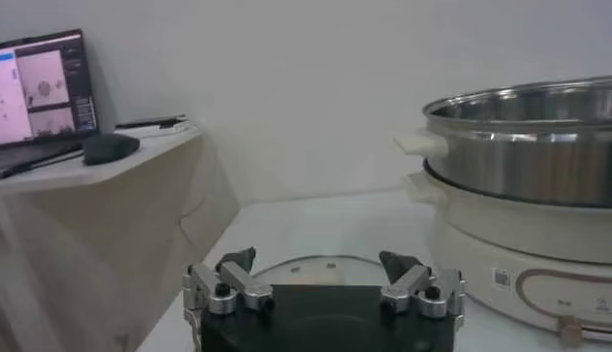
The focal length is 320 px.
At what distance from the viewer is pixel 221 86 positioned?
0.727m

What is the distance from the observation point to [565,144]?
0.256 m

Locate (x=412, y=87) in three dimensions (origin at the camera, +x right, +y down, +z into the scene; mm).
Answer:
(223, -185, 668)

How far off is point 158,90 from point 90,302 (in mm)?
719

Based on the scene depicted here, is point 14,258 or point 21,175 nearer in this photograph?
point 21,175

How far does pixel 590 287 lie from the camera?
11.27 inches

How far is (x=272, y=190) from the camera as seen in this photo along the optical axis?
30.83 inches

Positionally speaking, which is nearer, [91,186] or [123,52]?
[123,52]

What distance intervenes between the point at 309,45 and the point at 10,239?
1.019m

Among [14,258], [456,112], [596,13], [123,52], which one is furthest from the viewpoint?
[14,258]

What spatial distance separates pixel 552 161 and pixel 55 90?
0.939 metres

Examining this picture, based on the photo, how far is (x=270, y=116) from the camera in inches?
28.77

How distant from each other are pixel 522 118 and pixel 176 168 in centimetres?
73.2

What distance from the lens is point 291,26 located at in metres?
0.667

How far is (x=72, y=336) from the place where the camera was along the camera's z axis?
1.002m

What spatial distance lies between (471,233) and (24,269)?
122.4 centimetres

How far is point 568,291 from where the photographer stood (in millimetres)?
296

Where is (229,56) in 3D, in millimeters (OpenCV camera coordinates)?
(-169, -263, 704)

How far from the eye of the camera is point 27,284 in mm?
929

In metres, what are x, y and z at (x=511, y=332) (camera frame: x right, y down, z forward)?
(0.220, 0.166, 0.336)

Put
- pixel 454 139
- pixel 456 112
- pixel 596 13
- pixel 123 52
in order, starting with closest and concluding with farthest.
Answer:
pixel 454 139
pixel 456 112
pixel 596 13
pixel 123 52

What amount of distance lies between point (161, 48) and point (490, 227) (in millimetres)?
736
